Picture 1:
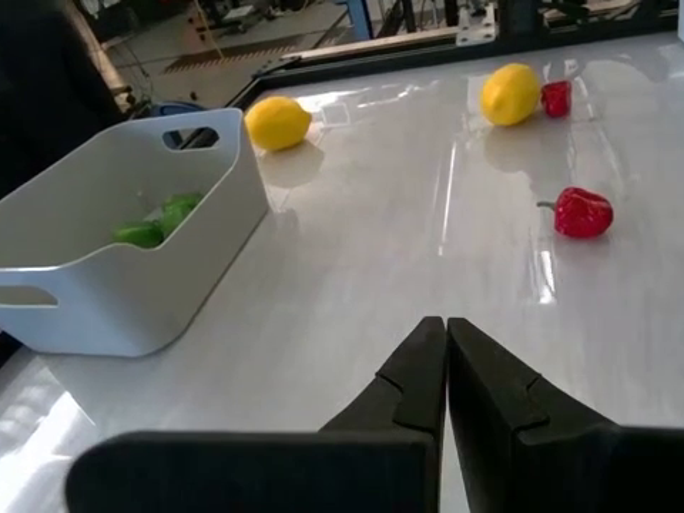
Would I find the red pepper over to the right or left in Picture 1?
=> right
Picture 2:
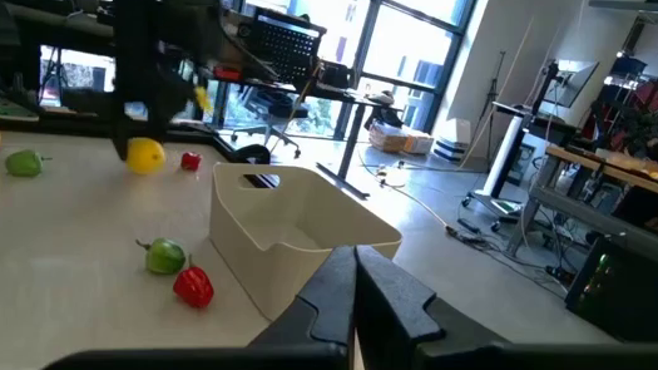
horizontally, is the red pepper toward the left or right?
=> left
